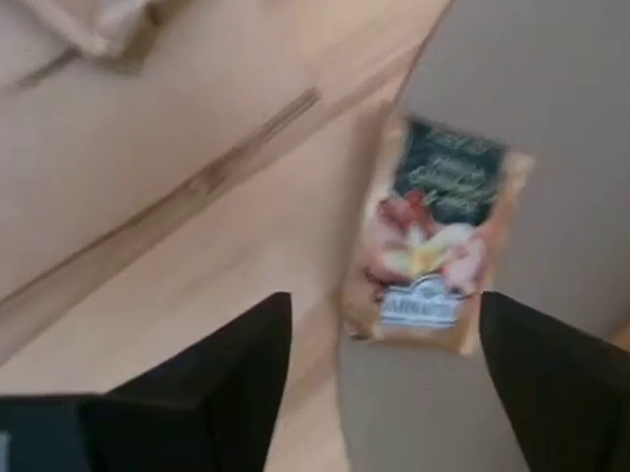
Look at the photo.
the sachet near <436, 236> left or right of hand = Right.
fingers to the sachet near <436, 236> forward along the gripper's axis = 2.9 cm.
